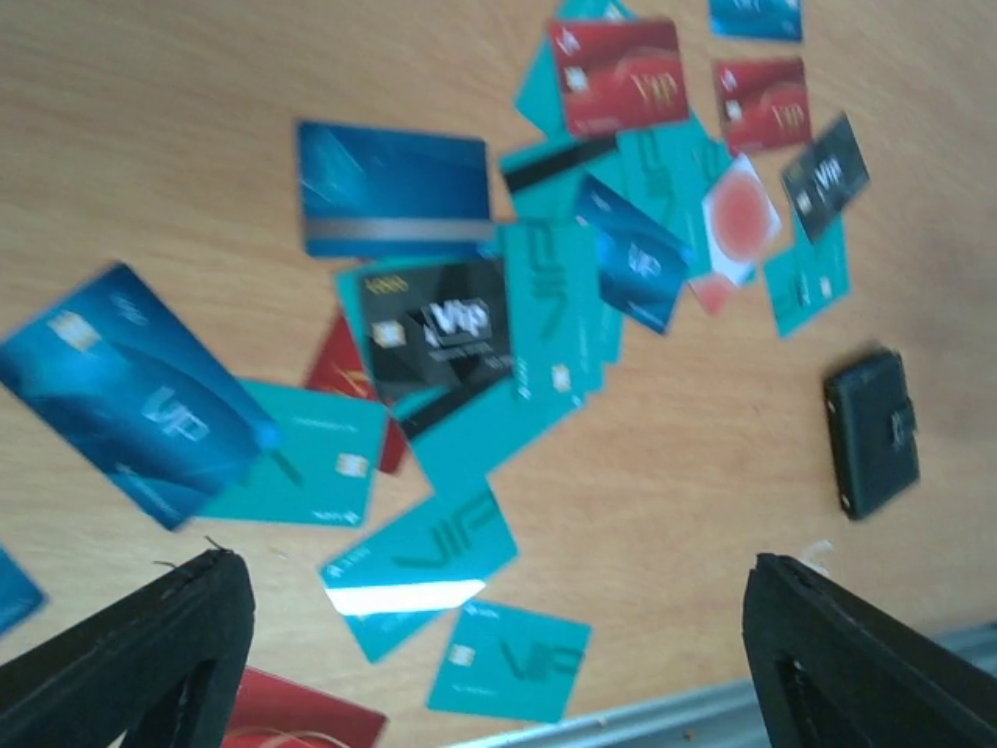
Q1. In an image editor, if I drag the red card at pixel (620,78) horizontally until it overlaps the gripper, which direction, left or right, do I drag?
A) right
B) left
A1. B

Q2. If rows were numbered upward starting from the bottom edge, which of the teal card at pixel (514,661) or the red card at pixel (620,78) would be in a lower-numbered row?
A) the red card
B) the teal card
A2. B

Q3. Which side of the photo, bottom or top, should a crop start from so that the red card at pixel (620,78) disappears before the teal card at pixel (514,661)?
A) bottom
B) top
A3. B

